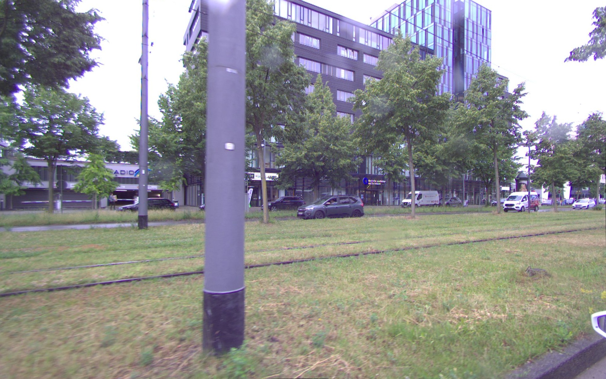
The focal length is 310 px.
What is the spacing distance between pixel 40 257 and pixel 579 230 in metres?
17.9

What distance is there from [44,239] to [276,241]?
739 centimetres

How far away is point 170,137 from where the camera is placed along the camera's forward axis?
71.7 ft

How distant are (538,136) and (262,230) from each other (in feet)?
101

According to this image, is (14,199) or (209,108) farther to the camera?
(14,199)

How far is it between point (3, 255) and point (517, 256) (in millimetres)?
11578

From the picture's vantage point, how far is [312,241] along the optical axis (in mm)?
9202

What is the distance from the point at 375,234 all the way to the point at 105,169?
37.7m

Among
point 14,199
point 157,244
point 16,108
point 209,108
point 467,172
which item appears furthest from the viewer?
point 467,172

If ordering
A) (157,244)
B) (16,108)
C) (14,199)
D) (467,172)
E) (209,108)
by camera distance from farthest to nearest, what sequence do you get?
(467,172)
(14,199)
(16,108)
(157,244)
(209,108)

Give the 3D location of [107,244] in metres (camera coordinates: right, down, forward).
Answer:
(-5.39, 1.37, 8.45)

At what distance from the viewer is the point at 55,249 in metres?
7.77

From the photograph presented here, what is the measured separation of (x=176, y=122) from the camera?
24655 mm

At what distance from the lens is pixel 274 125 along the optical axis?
13.9 meters

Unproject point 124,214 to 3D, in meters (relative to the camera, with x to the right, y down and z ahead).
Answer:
(-11.49, 1.40, 19.77)

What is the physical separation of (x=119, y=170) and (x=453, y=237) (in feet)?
145

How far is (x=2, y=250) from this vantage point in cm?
783

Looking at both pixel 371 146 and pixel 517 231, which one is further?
pixel 371 146

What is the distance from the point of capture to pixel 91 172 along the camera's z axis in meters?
32.8

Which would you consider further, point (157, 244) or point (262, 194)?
point (262, 194)

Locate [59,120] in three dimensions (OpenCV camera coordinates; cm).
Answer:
(-1563, -433, 1972)

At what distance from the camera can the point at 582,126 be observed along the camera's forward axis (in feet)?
116

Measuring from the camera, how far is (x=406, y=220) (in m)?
16.7
